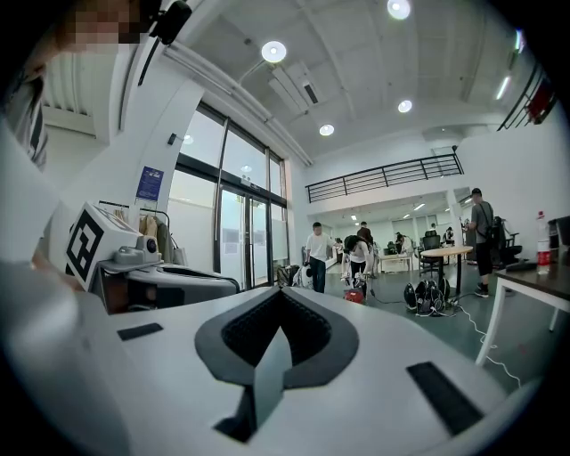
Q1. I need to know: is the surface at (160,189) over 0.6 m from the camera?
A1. yes

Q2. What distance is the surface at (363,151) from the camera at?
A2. 4.52 m

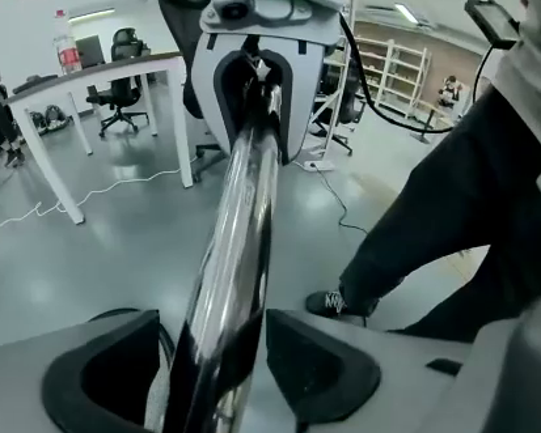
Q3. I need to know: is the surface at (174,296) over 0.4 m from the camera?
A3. yes

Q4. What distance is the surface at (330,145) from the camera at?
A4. 2.46 m

